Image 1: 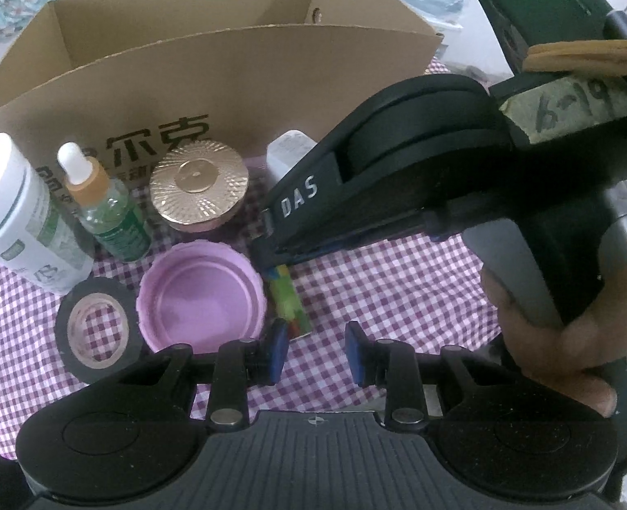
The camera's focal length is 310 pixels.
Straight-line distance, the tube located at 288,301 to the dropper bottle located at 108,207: 4 inches.
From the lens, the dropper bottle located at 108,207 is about 5 inches away.
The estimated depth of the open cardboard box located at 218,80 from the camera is 6 inches.
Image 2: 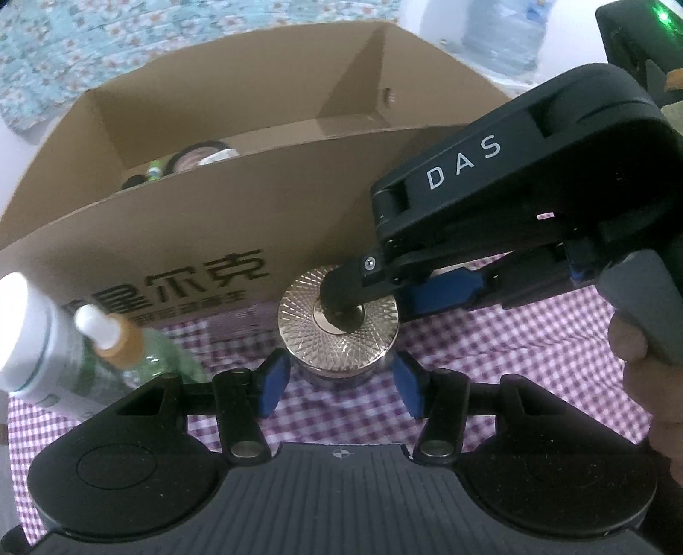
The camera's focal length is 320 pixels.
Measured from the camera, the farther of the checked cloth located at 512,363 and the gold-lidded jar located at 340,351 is the checked cloth.
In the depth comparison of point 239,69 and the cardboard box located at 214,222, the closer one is the cardboard box located at 214,222.
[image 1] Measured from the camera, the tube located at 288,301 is 7 inches away.
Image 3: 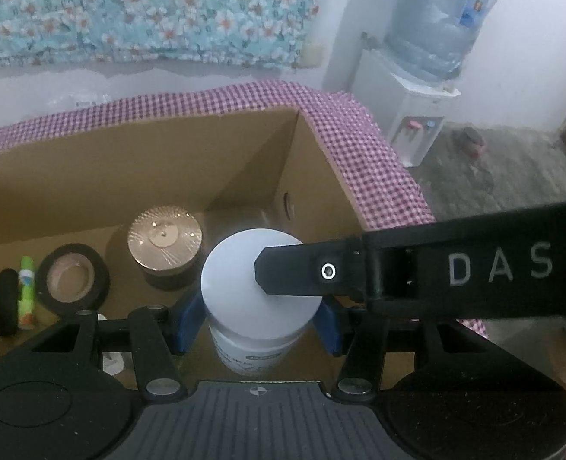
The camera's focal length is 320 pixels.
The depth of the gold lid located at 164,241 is 9 inches.
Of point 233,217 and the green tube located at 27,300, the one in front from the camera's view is the green tube located at 27,300.
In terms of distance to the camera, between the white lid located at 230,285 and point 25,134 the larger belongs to point 25,134.
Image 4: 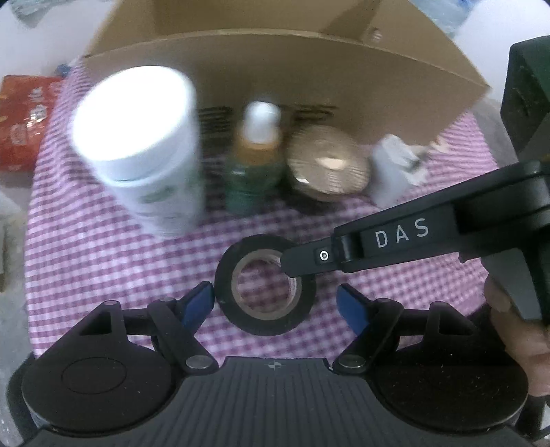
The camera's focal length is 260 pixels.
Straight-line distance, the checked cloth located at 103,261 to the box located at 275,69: 7 inches.
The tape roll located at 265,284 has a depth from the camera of 7 inches.
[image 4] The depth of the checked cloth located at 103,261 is 6 inches.
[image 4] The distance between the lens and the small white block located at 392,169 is 7 inches.
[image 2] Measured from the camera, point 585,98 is 2 inches away.
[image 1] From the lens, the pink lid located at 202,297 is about 7 inches away.
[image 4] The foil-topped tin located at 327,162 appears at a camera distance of 7 inches.
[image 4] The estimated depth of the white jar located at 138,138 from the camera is 3 inches.
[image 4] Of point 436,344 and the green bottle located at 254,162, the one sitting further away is the green bottle located at 254,162.
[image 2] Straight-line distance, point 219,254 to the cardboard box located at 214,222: 1 inch.
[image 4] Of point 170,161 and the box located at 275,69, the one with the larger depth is the box located at 275,69.
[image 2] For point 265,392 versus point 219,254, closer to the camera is point 265,392.
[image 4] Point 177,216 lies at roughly 5 inches from the camera.
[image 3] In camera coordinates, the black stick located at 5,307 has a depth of 8 inches.
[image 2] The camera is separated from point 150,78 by 9 inches.
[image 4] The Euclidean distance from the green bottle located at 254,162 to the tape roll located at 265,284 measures 3 inches.
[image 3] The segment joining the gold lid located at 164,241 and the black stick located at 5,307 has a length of 7 inches.
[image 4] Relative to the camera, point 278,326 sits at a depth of 6 inches.
